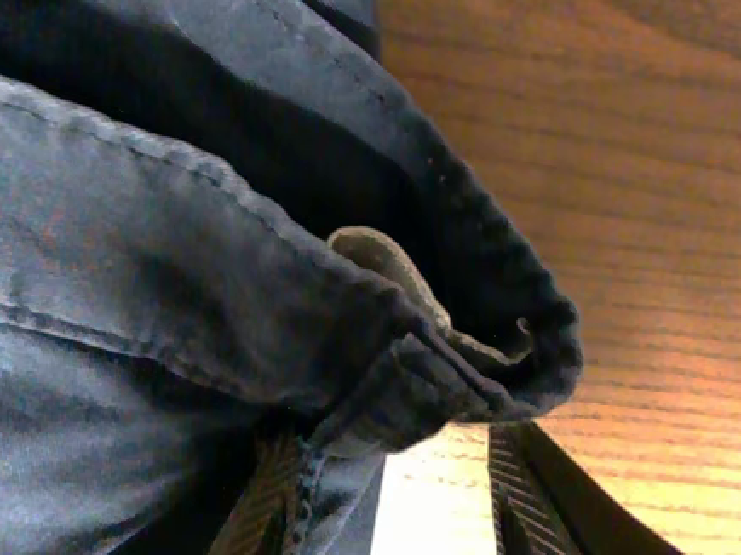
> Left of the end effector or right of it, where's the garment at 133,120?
Pretty sure it's left.
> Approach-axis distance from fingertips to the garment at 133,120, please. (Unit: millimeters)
Something like 15 millimeters.
